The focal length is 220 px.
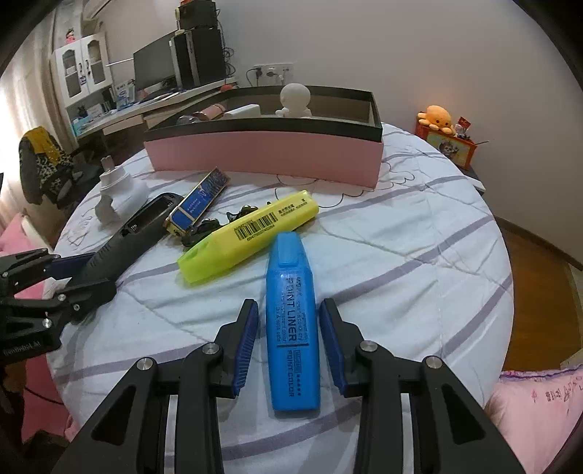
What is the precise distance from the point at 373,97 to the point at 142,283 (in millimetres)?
370

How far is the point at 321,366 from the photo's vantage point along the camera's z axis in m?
0.10

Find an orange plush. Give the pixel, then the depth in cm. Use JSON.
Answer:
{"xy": [439, 119], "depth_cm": 75.2}

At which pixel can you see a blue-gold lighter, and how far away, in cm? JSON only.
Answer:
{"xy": [199, 204], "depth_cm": 17.4}

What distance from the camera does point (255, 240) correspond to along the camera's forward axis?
141mm

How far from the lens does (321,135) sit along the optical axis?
0.17 meters

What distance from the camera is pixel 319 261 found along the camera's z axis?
14.1cm

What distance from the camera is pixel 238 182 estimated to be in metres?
0.21

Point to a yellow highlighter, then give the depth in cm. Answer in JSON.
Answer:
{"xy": [248, 237], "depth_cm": 14.1}

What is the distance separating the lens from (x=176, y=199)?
17.9 cm

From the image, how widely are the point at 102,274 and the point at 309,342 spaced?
0.514 ft

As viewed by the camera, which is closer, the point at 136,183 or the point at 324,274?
the point at 324,274

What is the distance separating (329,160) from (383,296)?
129 mm

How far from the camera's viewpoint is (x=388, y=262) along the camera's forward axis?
0.14 meters

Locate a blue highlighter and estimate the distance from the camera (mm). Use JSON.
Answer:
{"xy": [292, 321], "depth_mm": 101}

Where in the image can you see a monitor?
(157, 69)

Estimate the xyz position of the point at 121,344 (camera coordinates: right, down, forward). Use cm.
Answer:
(-10.4, 5.9, 10.3)

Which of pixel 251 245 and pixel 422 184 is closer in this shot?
pixel 251 245

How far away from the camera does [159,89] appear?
1172mm

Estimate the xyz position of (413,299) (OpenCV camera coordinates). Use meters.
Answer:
(0.075, 0.029, 0.117)

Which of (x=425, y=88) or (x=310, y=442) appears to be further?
(x=425, y=88)

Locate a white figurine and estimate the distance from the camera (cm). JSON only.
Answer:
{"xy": [295, 98], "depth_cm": 26.2}
